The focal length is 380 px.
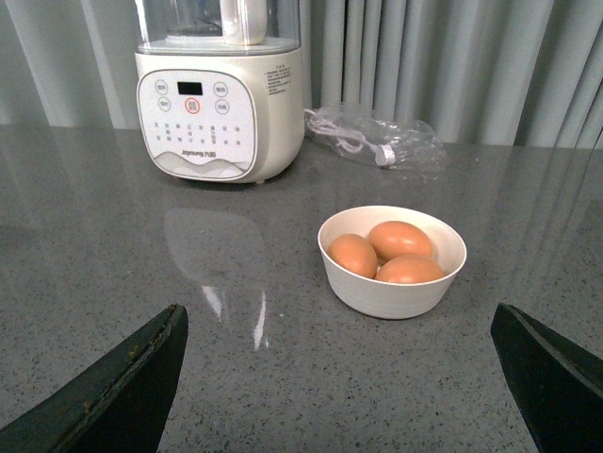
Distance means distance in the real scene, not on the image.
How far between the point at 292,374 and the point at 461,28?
60.8 centimetres

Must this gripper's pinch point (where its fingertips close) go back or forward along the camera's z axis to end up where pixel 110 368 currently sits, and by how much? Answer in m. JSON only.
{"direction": "back", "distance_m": 0.028}

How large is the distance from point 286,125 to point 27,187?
1.202 ft

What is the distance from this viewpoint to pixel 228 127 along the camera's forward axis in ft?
1.43

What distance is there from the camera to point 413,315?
287 mm

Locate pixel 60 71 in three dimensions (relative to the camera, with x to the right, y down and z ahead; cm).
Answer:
(-47.9, -31.7, 73.7)

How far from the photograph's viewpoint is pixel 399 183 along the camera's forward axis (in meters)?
0.53

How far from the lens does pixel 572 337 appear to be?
0.913ft

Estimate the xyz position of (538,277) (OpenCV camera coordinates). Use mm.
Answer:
(216, 43, 340)

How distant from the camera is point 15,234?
40.3 centimetres

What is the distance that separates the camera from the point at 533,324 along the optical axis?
0.09m

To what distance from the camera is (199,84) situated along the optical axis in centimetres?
41.5

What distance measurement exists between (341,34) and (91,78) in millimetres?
501

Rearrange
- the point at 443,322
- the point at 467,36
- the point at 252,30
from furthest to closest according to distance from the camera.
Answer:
the point at 467,36
the point at 252,30
the point at 443,322

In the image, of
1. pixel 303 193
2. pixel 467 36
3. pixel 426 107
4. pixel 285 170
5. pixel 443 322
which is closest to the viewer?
pixel 443 322

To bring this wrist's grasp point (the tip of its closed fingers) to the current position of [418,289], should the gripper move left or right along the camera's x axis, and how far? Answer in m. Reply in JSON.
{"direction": "right", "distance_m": 0.073}

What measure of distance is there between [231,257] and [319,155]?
1.024 feet

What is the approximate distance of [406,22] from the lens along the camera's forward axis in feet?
1.95

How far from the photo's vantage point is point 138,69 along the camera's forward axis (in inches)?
17.30

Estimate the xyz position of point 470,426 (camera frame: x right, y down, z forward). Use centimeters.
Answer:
(9.9, 11.4, 21.8)

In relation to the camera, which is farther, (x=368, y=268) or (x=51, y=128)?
(x=51, y=128)

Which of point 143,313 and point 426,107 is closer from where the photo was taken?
point 143,313

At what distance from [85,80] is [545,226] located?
0.84 meters

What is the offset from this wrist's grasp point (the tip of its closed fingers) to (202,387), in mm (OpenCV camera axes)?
(-72, 77, 139)

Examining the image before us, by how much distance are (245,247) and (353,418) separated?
0.671 feet

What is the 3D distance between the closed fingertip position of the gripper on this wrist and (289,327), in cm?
19.2

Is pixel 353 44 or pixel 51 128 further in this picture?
pixel 51 128
